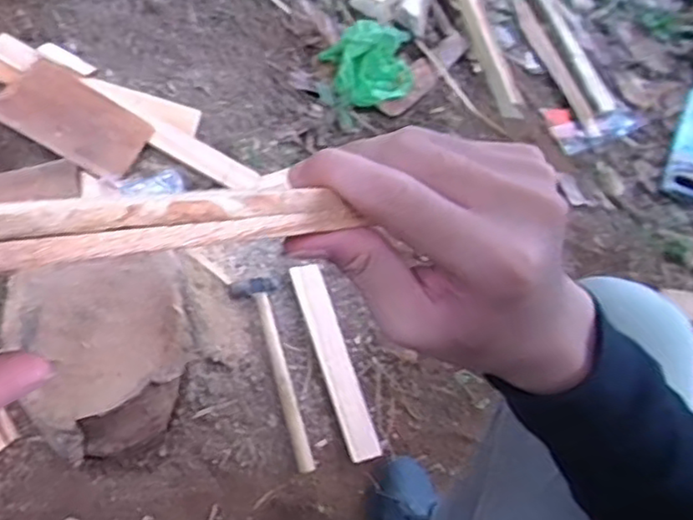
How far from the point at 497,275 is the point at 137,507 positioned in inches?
24.68

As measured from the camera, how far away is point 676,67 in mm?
1877

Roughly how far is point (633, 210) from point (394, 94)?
536 mm

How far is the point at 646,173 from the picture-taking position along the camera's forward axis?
5.083 ft

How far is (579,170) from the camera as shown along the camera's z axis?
1430mm

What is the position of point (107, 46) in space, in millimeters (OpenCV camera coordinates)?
(-341, -305, 923)

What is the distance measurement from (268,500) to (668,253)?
903 mm

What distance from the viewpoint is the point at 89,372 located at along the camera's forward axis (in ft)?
2.04

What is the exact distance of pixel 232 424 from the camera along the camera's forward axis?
30.91 inches

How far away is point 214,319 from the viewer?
2.667 feet

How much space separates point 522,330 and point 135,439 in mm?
563

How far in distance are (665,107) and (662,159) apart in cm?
19.3

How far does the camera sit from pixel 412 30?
132.2 cm

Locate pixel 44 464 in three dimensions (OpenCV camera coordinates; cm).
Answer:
(-33.8, 23.0, 72.8)

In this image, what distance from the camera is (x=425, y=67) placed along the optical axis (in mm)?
1315

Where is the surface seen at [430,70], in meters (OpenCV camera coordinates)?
(0.158, -0.365, 1.318)

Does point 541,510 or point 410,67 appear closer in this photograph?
point 541,510

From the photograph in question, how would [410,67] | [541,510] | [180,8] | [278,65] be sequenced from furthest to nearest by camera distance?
[410,67] → [278,65] → [180,8] → [541,510]

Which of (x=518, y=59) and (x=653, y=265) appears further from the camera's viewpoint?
(x=518, y=59)

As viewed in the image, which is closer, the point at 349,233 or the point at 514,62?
the point at 349,233

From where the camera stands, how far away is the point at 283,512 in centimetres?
77.5

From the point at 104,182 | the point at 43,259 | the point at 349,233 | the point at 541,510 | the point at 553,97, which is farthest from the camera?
the point at 553,97

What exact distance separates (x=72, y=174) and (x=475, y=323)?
0.71 metres
